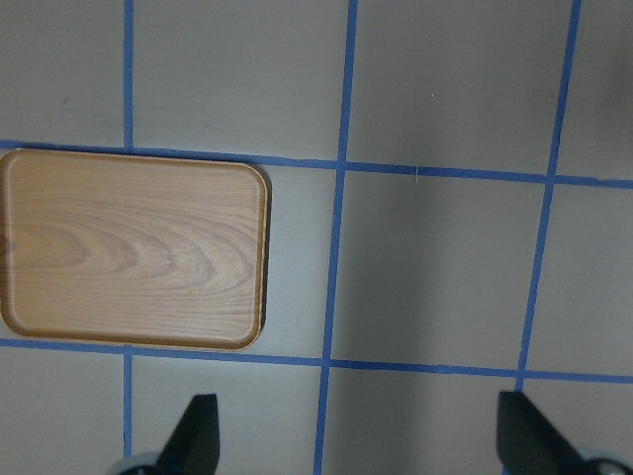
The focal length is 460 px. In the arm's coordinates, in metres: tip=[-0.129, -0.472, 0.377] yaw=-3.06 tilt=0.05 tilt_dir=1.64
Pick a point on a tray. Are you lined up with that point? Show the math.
Tray: at (129, 249)
Where the gripper would land: (330, 239)
Offset right in the image ≈ -0.236 m
Offset up in the image ≈ -0.010 m
Image right, in the arm's axes = (cos(yaw), sin(yaw)) = (cos(-3.06), sin(-3.06)) = (-0.997, -0.082)
Image up, in the arm's axes = (-sin(yaw), cos(yaw)) = (0.082, -0.997)
Move = offset right × image right + offset up × image up = -0.236 × (-0.997, -0.082) + (-0.010) × (0.082, -0.997) = (0.234, 0.029) m
Goal = tip + move = (-0.129, -0.472) + (0.234, 0.029) = (0.105, -0.443) m
Distance to move = √(0.234² + 0.029²) = 0.236 m
Lined up (within 0.02 m)? 0.236 ≥ 0.02, so no
